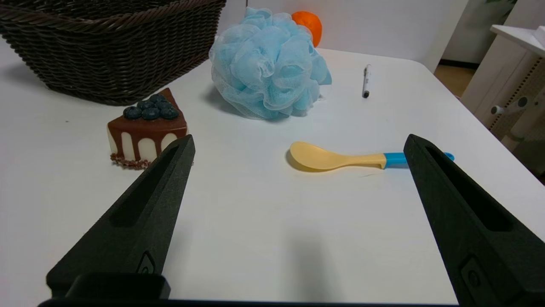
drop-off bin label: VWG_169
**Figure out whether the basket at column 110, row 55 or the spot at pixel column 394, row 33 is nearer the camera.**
The basket at column 110, row 55.

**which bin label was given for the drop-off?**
The drop-off bin label is VWG_169.

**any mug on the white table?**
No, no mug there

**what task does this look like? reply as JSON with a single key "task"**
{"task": "tabletop object pickup"}

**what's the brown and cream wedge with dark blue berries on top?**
A slice of cake, maybe a toy

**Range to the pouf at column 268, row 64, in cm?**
Approx. 29.1 centimetres.

